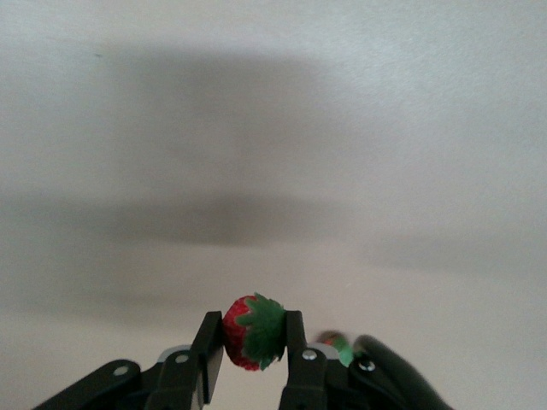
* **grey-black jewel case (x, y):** not found
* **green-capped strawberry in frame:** yes
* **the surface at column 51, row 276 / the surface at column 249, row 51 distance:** 262 millimeters
